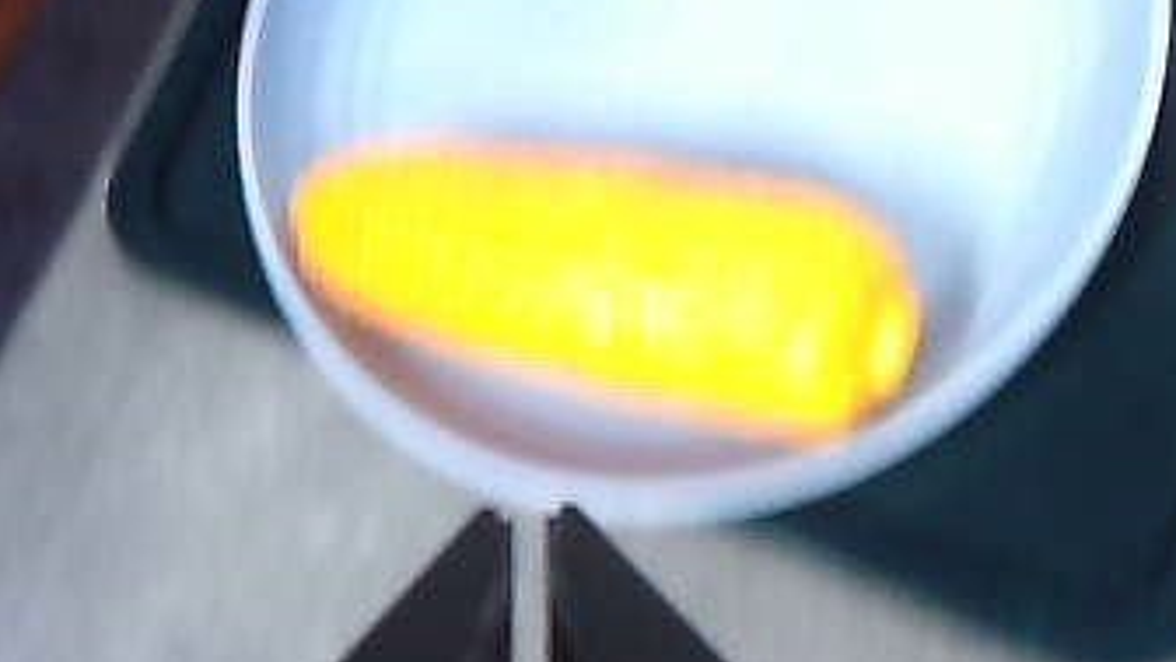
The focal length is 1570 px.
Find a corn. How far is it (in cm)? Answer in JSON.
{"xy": [722, 299], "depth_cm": 29.6}
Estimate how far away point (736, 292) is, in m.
0.295
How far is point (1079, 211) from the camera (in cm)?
30.0
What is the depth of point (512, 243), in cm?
32.0
